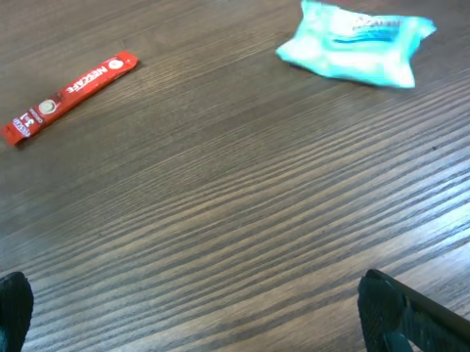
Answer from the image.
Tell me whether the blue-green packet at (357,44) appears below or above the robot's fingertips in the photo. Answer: The blue-green packet at (357,44) appears above the robot's fingertips in the photo.
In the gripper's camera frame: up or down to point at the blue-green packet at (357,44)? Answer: Go up.
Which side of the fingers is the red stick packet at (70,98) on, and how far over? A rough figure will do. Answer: For the red stick packet at (70,98): 129 millimetres to the left.
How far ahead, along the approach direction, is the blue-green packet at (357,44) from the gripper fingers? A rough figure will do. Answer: 238 millimetres.
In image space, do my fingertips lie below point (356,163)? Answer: Yes.
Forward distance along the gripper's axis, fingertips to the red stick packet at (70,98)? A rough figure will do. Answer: The red stick packet at (70,98): 253 millimetres.
